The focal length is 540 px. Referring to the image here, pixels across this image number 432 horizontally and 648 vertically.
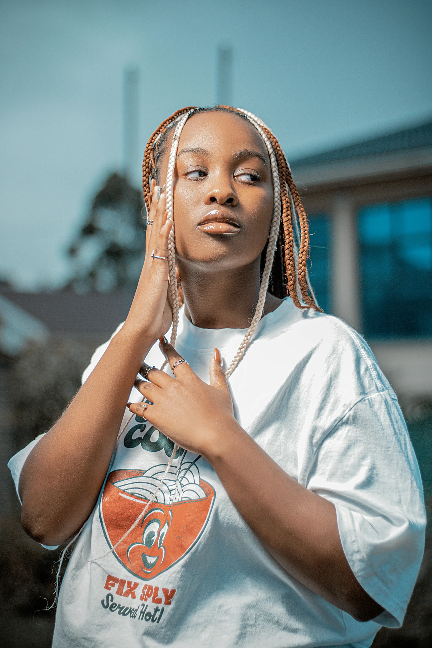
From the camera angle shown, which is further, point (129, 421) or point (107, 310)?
point (107, 310)

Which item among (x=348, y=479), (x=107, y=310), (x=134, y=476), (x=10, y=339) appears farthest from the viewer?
(x=107, y=310)

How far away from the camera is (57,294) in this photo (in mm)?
18141

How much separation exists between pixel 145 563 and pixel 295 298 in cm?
83

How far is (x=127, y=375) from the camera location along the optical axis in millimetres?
1455

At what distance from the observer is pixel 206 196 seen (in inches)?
58.1

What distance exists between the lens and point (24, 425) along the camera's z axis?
19.3ft

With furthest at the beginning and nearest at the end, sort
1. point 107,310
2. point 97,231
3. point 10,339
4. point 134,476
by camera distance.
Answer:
point 97,231 → point 107,310 → point 10,339 → point 134,476

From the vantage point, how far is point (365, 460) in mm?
1228

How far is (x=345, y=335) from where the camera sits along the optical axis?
1461 millimetres

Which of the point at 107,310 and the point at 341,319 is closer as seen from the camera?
the point at 341,319

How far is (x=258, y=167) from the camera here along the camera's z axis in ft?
5.10

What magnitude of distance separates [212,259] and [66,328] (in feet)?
52.4

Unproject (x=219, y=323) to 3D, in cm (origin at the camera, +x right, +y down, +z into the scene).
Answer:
(1, 0, 169)

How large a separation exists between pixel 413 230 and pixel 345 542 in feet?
31.6

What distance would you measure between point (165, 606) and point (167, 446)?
384mm

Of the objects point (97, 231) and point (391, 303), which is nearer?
point (391, 303)

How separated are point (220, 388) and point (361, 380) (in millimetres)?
357

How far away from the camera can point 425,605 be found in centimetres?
388

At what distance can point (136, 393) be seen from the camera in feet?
5.26

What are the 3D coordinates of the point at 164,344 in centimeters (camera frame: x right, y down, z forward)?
(-15, 6, 157)

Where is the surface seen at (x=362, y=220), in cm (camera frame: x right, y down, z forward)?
(273, -192, 1008)

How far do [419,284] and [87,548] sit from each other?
9.56 metres
